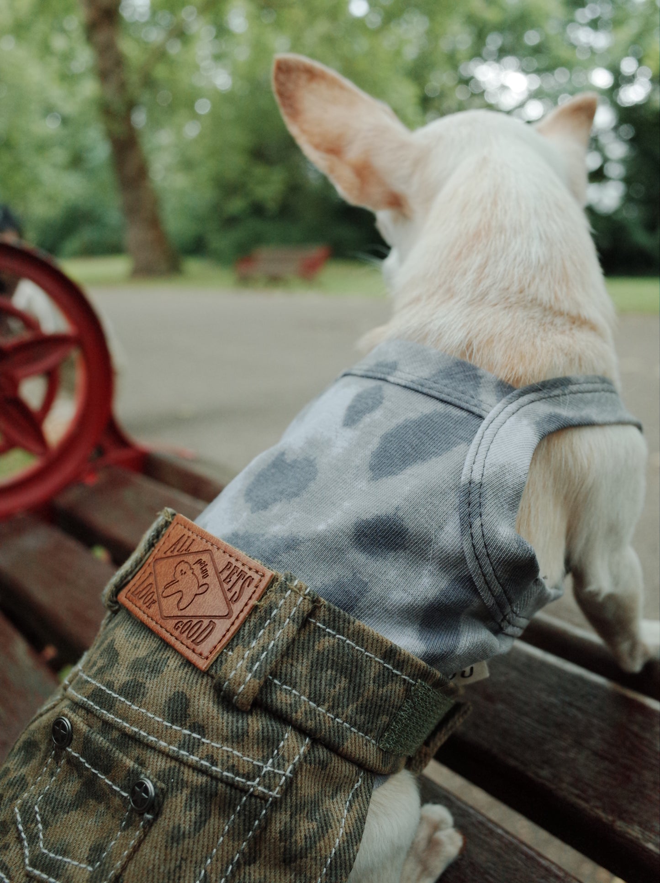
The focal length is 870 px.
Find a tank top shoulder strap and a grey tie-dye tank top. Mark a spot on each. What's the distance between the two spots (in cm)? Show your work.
Tank top shoulder strap: at (509, 481), depth ≈ 28.0 cm
Grey tie-dye tank top: at (413, 500), depth ≈ 27.9 cm
Difference across the image ≈ 3.2 cm
Depth difference = 28.0 − 27.9 = 0.1 cm
Distance = √(difference across the image² + depth difference²) = √(3.2² + 0.1²) = 3.2 cm
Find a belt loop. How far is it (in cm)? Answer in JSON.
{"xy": [262, 640], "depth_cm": 26.6}
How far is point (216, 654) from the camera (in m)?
0.27
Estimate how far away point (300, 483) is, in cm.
29.5
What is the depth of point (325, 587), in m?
0.28
